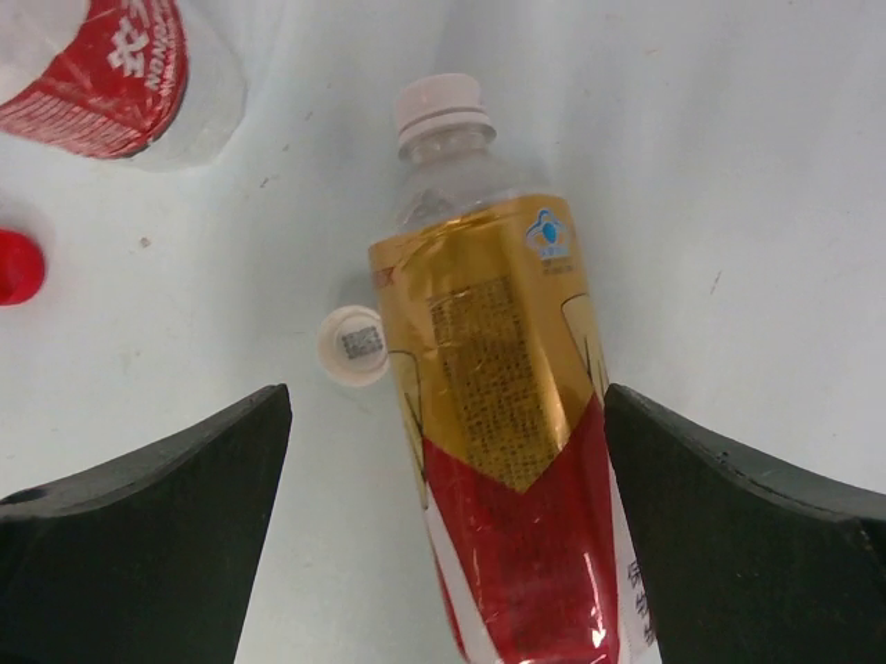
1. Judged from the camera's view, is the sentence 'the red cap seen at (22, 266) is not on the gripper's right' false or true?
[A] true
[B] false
A
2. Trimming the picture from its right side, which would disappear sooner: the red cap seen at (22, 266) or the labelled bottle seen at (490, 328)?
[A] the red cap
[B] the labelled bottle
B
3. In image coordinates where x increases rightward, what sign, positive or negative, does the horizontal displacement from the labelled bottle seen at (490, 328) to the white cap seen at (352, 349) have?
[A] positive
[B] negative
B
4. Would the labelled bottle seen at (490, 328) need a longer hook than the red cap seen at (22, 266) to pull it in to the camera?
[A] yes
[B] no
B
